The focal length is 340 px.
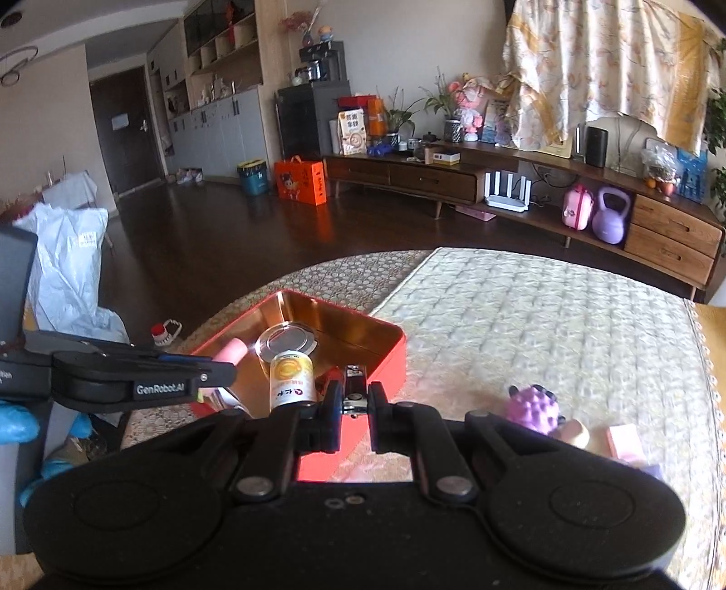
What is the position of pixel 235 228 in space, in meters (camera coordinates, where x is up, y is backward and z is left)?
(0.570, -2.205, 0.839)

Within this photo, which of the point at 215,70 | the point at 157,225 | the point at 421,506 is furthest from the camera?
the point at 215,70

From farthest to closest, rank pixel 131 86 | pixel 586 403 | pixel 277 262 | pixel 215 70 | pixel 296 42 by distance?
pixel 131 86, pixel 215 70, pixel 296 42, pixel 277 262, pixel 586 403

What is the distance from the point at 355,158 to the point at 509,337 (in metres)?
1.98

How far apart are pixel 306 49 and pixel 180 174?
287.0 cm

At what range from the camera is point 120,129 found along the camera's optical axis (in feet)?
11.64

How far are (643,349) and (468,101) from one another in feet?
5.93

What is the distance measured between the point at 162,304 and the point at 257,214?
1123 mm

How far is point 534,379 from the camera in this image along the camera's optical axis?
0.34 meters

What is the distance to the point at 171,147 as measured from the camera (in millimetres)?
4068

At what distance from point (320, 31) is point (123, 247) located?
7.684ft

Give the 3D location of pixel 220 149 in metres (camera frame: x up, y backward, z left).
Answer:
(1.736, -3.169, 1.477)

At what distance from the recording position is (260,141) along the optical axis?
265.4 cm

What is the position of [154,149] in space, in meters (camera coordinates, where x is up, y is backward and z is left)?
(2.481, -4.109, 3.105)

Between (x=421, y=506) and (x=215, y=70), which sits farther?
(x=215, y=70)

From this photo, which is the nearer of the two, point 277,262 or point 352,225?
point 277,262

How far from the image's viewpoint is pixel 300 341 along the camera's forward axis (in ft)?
1.26

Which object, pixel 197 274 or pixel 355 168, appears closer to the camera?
pixel 197 274

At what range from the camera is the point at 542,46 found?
111.7 centimetres

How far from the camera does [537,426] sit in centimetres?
25.7

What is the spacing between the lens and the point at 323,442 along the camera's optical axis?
0.10m

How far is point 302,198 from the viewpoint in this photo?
2.39 m

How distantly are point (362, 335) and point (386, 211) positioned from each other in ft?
6.20
